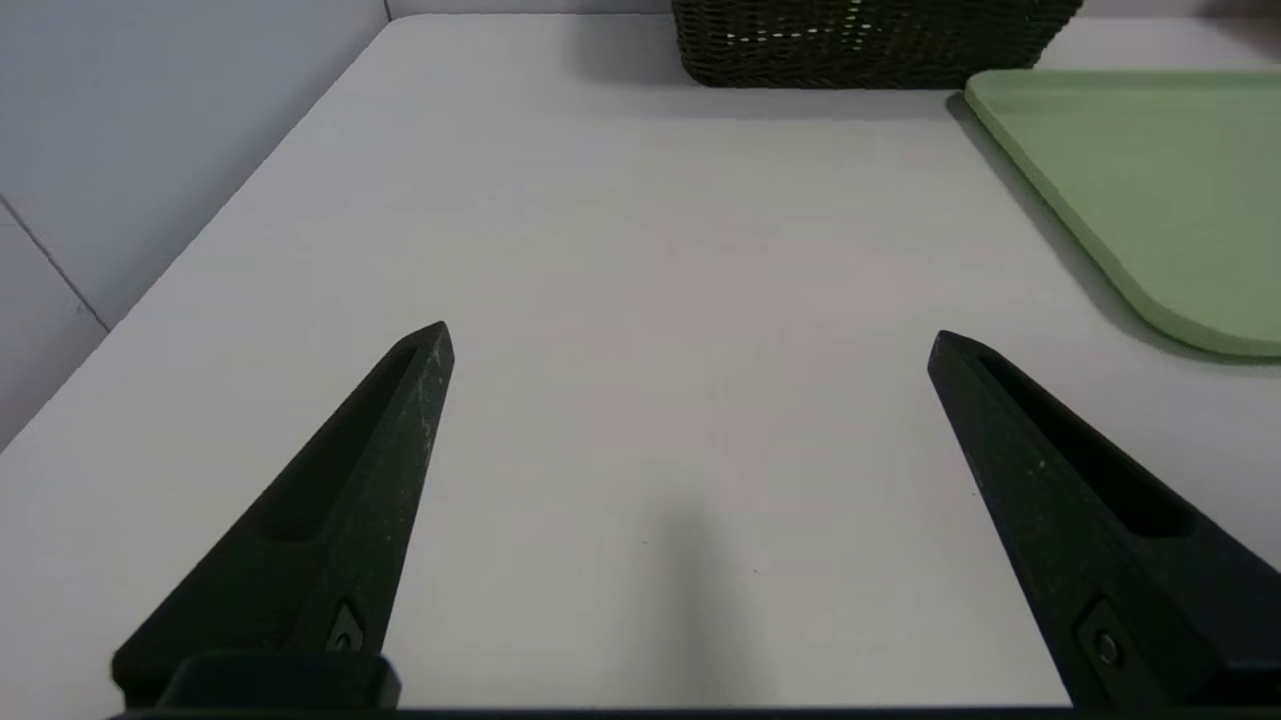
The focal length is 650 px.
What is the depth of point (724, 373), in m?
0.25
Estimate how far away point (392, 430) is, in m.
0.09
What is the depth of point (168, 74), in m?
0.31
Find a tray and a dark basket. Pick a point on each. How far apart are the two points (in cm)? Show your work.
Tray: pixel (1171, 181), depth ≈ 34.4 cm
Dark basket: pixel (871, 44), depth ≈ 40.8 cm
Gap across the image ≈ 17.4 cm
Depth gap = 40.8 - 34.4 = 6.4 cm
Straight-line distance = √(gap across the image² + depth gap²) = √(17.4² + 6.4²) = 18.5 cm
